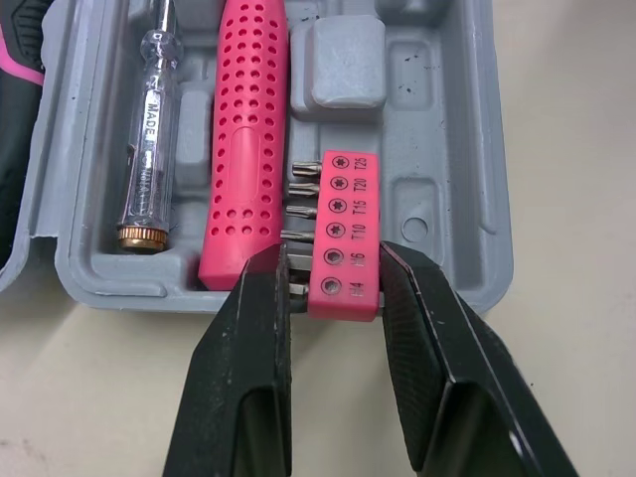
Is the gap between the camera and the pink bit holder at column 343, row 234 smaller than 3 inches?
no
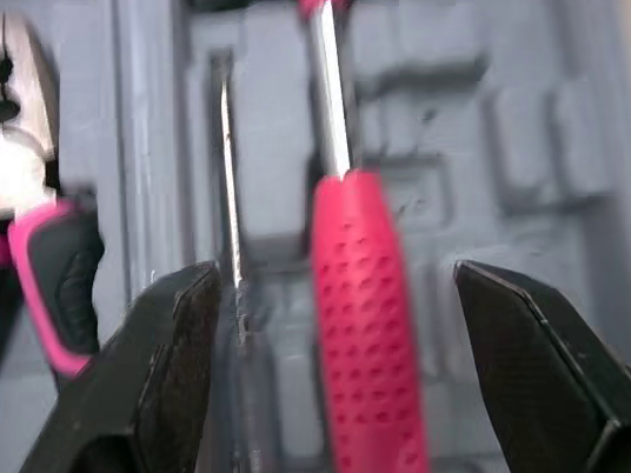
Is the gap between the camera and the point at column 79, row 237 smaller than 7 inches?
yes
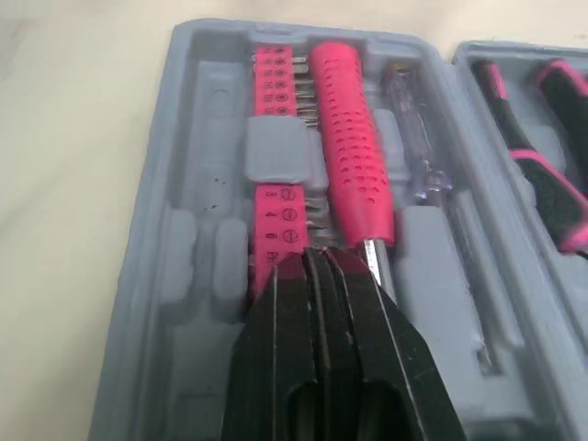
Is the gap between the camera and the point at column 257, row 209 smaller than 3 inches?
no
